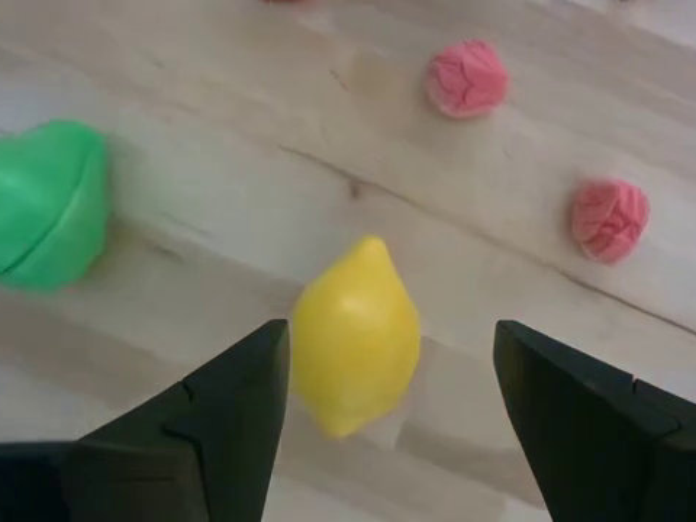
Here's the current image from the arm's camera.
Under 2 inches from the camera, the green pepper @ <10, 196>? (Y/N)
N
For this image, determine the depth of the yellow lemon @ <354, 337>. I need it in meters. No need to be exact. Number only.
0.14
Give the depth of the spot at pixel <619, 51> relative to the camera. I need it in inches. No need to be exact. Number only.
7
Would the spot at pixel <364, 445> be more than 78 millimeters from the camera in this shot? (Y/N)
Y
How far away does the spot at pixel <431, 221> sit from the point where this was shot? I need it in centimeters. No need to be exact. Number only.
17
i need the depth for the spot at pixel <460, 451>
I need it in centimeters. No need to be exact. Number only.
18
